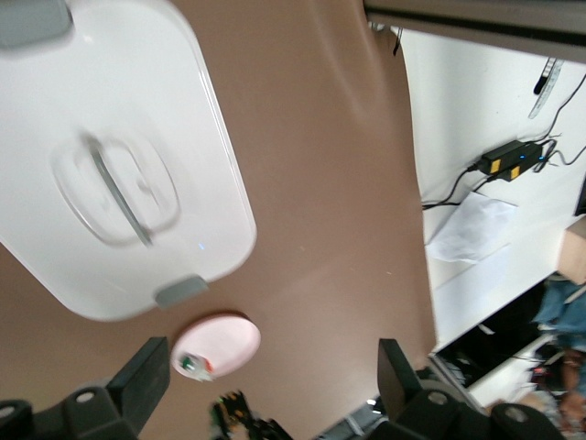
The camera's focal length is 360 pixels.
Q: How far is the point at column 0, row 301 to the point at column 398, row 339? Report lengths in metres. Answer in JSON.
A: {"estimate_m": 0.979}
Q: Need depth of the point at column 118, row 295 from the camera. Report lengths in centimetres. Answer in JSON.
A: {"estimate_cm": 41.1}
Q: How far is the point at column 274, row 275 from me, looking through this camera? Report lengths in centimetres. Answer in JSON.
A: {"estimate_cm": 72.0}
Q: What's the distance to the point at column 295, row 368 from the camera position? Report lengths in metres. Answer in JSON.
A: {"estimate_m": 0.935}
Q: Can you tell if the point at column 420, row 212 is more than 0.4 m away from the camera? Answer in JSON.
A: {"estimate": true}
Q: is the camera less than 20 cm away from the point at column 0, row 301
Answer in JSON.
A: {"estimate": false}
